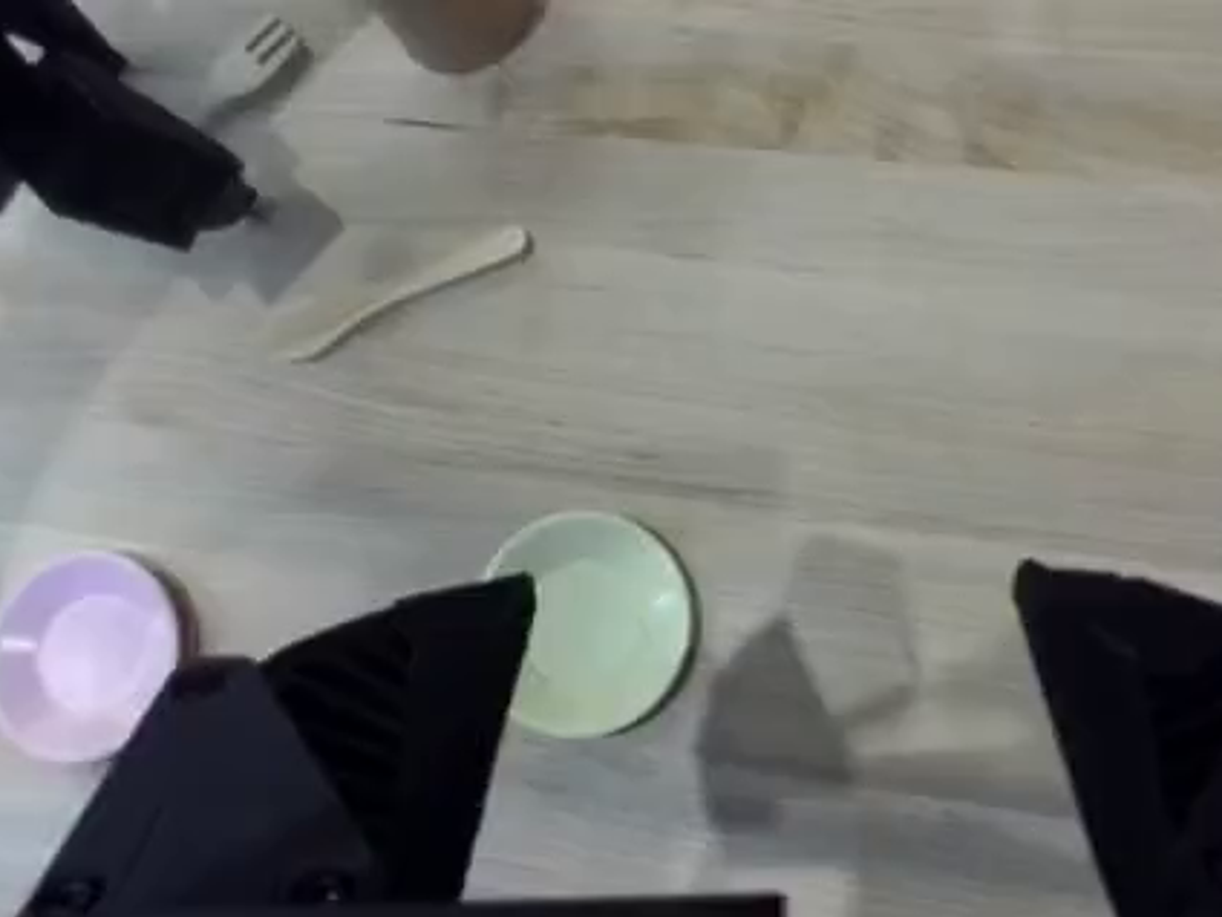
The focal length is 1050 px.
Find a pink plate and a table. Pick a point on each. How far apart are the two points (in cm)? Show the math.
Pink plate: pixel (87, 641), depth ≈ 40.2 cm
Table: pixel (782, 693), depth ≈ 36.7 cm
Difference across the image ≈ 26.5 cm
Depth difference = 40.2 - 36.7 = 3.5 cm
Distance = √(difference across the image² + depth difference²) = √(26.5² + 3.5²) = 26.7 cm
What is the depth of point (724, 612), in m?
0.37
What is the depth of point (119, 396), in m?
0.42
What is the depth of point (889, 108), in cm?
39.6
